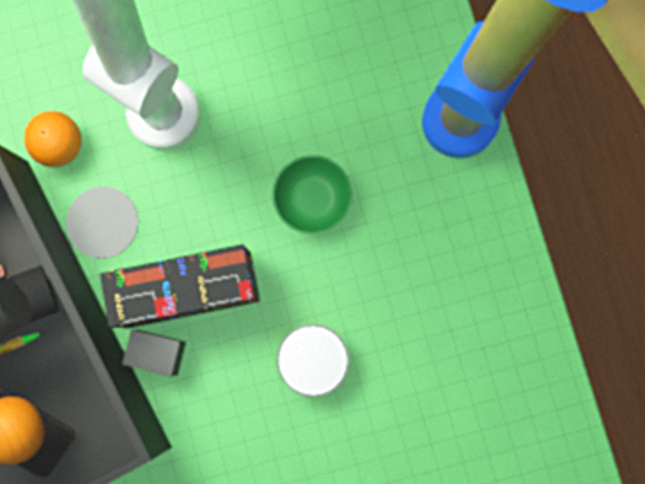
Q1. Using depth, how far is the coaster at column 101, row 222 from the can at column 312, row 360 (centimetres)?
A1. About 31.2 centimeters.

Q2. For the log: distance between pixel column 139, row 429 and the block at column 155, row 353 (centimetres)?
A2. About 10.3 centimeters, straight-line.

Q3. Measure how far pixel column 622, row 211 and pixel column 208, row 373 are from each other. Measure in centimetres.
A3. I'd say 102.9 centimeters.

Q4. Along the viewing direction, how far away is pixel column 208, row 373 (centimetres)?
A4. 106.3 centimeters from the camera.

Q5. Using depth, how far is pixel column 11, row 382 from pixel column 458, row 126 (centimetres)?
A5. About 61.5 centimeters, straight-line.

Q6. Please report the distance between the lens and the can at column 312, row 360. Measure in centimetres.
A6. I'd estimate 102.7 centimeters.

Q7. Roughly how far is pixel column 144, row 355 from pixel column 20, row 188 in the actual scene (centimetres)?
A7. roughly 23.8 centimeters

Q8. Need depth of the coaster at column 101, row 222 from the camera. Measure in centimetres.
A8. The coaster at column 101, row 222 sits about 108.3 centimeters away.

